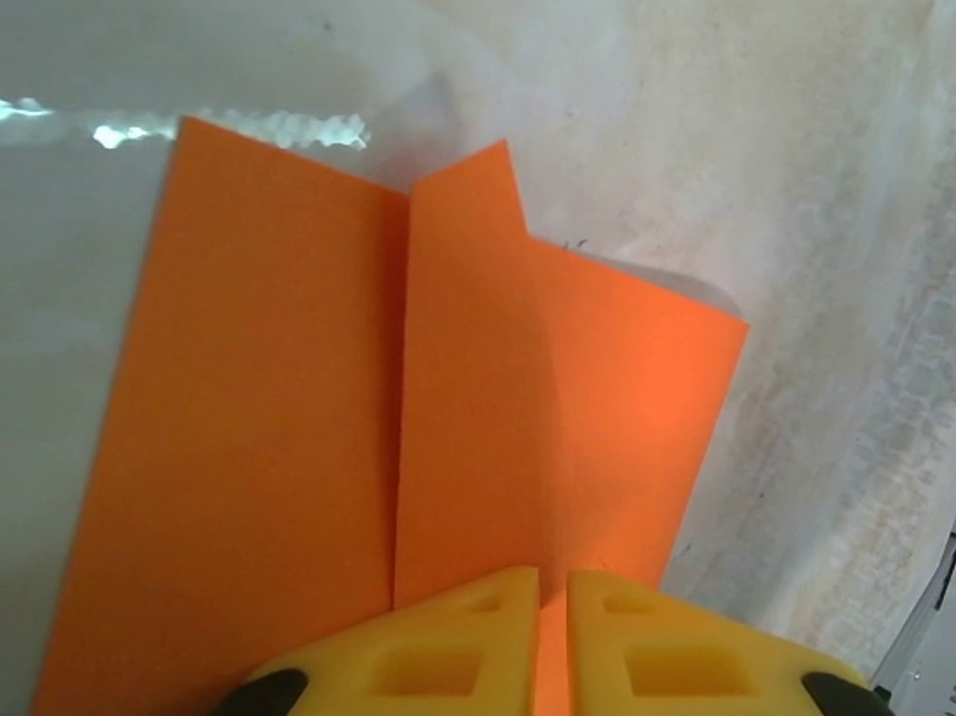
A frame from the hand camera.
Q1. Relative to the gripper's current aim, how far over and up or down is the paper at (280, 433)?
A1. The move is 24 mm left and 39 mm up.

